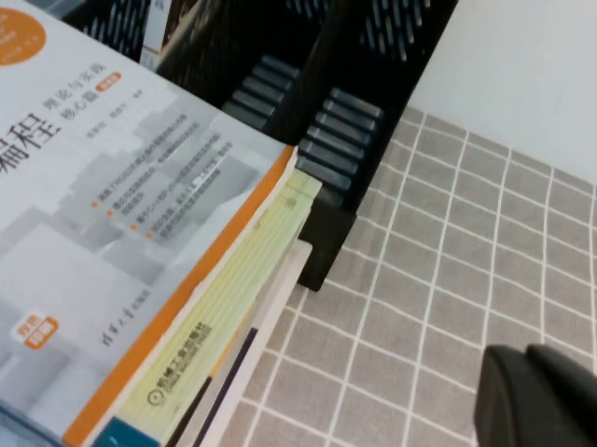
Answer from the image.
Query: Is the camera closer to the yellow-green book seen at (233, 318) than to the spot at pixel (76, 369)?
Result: Nope.
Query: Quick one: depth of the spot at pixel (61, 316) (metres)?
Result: 0.234 m.
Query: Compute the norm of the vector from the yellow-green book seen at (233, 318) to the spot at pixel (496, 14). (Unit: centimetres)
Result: 40.1 cm.
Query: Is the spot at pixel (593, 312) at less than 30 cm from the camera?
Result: Nope.
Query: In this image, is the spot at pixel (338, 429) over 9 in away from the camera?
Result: Yep.
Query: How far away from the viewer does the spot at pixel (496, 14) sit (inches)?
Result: 20.2 in.
